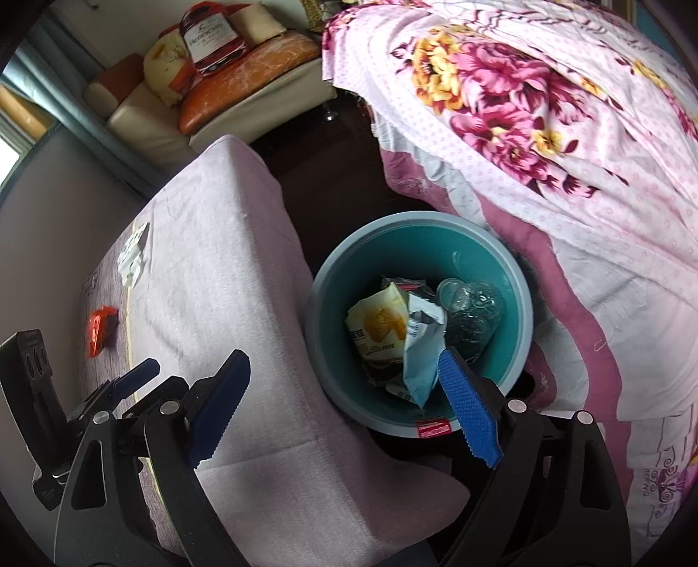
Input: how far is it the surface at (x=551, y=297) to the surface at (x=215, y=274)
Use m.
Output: 0.378 m or so.
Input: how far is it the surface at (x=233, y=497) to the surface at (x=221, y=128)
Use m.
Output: 1.136 m or so.
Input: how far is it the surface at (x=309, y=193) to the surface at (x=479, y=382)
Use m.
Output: 1.029 m or so.
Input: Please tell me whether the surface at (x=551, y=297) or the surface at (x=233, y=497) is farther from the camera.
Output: The surface at (x=551, y=297) is more distant.
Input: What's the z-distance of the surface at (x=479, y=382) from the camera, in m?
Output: 0.083 m, roughly.
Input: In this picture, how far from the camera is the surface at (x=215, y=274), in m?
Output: Estimated at 0.276 m.
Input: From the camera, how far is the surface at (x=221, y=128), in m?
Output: The surface at (x=221, y=128) sits about 0.864 m away.
